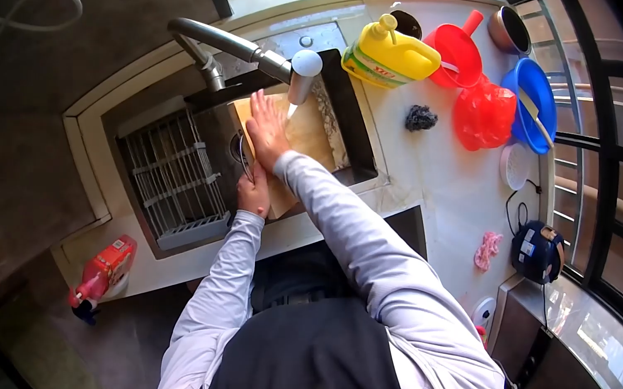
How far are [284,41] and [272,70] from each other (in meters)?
0.379

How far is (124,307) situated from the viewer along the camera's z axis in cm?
78.7

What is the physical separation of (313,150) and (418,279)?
0.434m

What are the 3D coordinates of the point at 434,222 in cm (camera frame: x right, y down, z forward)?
(37.4, 7.6, 70.9)

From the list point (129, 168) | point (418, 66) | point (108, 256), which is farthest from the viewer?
point (129, 168)

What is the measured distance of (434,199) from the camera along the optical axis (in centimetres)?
68.9

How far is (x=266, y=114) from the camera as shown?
486 millimetres

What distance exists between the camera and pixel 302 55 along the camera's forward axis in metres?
0.206

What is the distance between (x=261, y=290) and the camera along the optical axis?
474 mm

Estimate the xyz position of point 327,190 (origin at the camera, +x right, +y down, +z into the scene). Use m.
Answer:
(0.026, -0.007, 0.424)

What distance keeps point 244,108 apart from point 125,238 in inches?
19.77

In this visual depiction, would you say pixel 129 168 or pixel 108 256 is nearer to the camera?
pixel 108 256

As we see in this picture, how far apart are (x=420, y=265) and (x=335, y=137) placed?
570 millimetres

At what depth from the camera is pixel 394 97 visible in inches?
24.56

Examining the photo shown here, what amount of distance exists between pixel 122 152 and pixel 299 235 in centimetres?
53.4

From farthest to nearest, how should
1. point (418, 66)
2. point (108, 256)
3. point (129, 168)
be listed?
point (129, 168) > point (108, 256) > point (418, 66)

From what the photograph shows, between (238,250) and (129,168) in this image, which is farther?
(129,168)

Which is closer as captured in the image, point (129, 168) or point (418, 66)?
point (418, 66)

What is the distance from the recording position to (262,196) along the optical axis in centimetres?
45.7

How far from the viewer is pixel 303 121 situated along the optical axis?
629 mm

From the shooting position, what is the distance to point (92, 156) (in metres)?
0.522

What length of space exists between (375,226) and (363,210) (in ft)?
0.110

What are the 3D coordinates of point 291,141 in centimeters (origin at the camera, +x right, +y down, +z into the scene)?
(-4.5, -12.4, 59.3)
